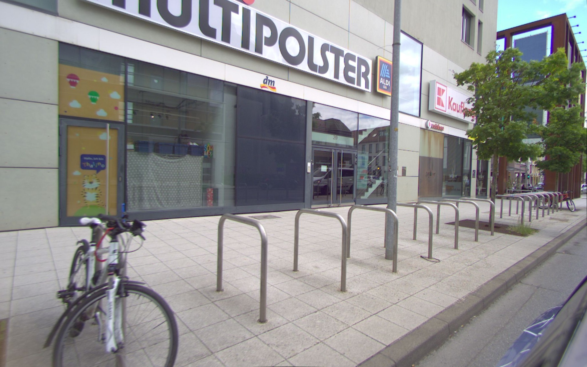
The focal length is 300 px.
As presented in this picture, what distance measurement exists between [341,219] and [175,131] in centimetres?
640

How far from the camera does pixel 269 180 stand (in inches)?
380

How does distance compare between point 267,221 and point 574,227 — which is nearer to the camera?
point 267,221

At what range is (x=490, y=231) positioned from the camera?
7830 millimetres

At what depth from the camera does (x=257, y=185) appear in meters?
9.37

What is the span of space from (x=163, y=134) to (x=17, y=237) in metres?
5.64

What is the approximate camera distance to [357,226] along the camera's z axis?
769 cm

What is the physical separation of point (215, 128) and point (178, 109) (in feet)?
7.37

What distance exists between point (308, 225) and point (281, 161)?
3084 millimetres

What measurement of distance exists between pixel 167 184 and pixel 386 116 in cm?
983

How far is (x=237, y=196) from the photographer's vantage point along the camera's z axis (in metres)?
8.89

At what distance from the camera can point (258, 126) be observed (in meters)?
9.30

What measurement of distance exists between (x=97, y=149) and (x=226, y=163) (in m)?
3.24

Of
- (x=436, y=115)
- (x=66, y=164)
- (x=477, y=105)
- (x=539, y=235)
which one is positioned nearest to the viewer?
(x=66, y=164)

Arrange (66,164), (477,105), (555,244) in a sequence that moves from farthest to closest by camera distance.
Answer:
(477,105) → (555,244) → (66,164)

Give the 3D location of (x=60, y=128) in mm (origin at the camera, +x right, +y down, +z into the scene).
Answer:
(-4632, -1006, 6150)

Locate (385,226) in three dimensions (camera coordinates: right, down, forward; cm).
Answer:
(250, 116, 786)

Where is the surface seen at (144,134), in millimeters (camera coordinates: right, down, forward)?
(-4745, -1435, 9897)

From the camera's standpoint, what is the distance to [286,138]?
32.6ft

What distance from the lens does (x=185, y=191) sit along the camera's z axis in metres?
8.49

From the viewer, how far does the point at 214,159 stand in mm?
9320

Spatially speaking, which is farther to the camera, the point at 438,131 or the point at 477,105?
the point at 438,131
